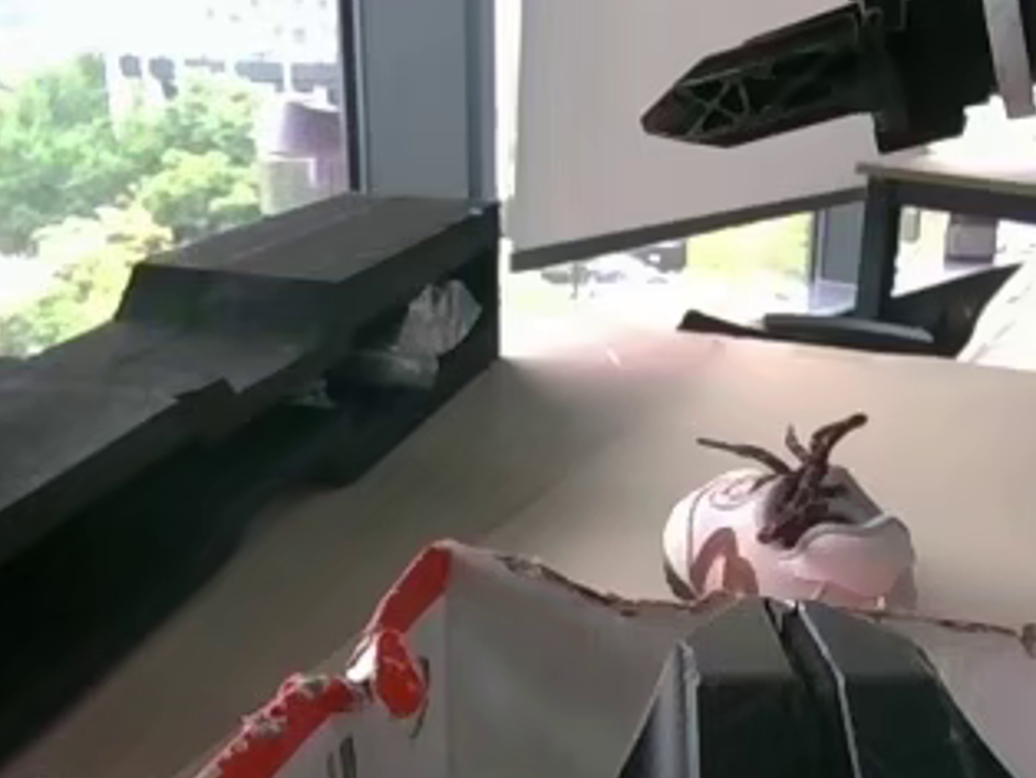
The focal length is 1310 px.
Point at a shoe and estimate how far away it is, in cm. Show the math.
Position in the image: (793, 532)
Edges: (671, 512), (882, 512)
Span in the image = 882 - 671 = 211 px
Physical span ≈ 7.2 cm
Depth = focal length * physical span / span in the image = 1310 * 7.2 / 211 = 44.7 cm
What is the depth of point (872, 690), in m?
0.08
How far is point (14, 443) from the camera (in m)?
0.42
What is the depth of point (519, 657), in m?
0.32
